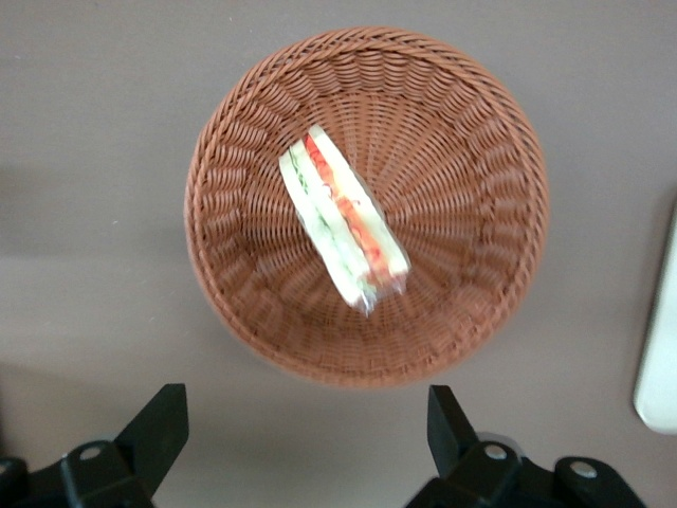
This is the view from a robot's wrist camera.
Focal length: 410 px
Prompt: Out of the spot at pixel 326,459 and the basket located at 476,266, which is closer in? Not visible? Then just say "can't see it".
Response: basket located at 476,266

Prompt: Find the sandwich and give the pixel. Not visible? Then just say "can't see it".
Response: 345,222

